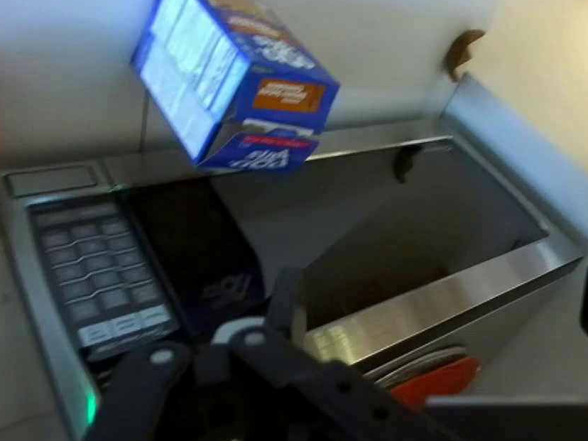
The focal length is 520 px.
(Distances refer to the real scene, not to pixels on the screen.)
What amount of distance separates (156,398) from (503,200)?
594mm

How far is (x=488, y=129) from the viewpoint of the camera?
690 millimetres

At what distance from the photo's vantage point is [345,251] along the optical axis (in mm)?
497

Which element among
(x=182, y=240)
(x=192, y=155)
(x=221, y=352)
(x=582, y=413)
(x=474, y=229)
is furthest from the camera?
(x=474, y=229)

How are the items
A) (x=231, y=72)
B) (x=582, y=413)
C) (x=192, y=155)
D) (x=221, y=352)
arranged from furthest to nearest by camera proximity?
1. (x=192, y=155)
2. (x=231, y=72)
3. (x=221, y=352)
4. (x=582, y=413)

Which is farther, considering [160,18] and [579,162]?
[579,162]

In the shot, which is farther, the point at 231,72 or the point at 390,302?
the point at 390,302

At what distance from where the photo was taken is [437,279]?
1.617 feet

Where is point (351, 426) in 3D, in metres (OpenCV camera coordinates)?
(0.009, 0.033, 0.082)

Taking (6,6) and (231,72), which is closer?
(231,72)

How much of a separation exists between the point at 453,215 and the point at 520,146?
6.57 inches

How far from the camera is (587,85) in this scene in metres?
0.780

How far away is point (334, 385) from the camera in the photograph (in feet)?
0.301

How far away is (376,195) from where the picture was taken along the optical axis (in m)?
0.569

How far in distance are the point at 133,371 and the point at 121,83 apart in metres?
0.415

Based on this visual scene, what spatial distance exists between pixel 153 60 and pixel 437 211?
13.02 inches

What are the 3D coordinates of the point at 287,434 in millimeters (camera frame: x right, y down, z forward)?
(-1, 40, 99)

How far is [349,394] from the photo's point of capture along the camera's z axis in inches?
3.51

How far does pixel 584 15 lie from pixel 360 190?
0.822 metres

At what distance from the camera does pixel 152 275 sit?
431 mm

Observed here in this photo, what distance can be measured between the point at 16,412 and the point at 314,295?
560 millimetres

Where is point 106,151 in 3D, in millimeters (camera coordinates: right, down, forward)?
(-178, -66, 523)

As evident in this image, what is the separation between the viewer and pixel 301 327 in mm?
139
